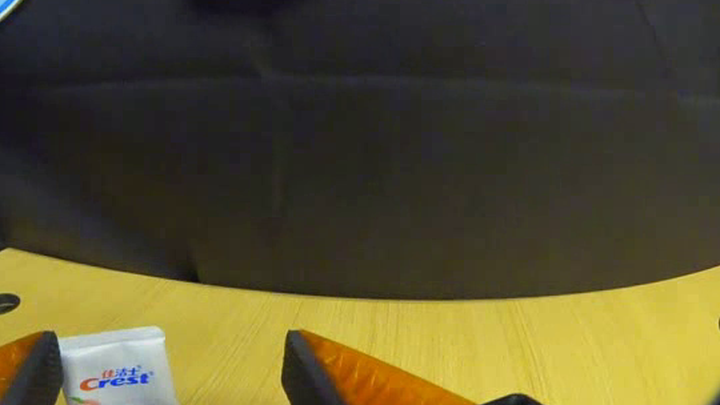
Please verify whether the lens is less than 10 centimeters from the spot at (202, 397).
nope
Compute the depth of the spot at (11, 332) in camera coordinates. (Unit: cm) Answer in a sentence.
The spot at (11, 332) sits 32.0 centimeters from the camera.
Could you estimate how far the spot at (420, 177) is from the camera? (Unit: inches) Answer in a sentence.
From the lens, the spot at (420, 177) is about 14.0 inches away.
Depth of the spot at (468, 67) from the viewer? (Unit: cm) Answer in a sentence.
The spot at (468, 67) has a depth from the camera of 30.1 centimeters.
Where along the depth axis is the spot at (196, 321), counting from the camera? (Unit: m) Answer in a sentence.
Seen from the camera, the spot at (196, 321) lies at a depth of 0.399 meters.
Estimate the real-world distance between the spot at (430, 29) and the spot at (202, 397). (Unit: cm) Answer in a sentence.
The spot at (430, 29) and the spot at (202, 397) are 35.7 centimeters apart.
